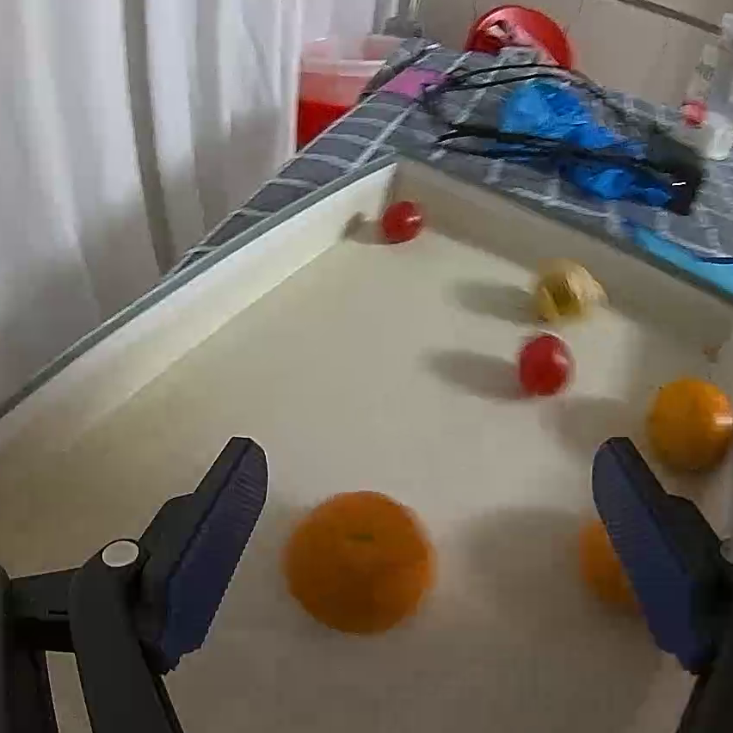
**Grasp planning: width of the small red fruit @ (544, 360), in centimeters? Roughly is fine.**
approximately 2 centimeters

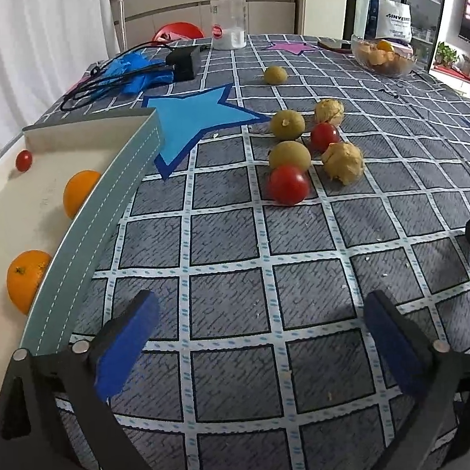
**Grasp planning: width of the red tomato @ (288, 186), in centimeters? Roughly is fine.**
approximately 2 centimeters

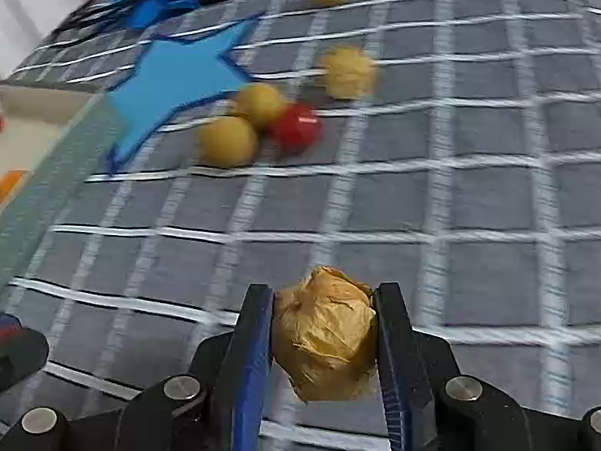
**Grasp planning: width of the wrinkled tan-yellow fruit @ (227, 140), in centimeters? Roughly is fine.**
approximately 3 centimeters

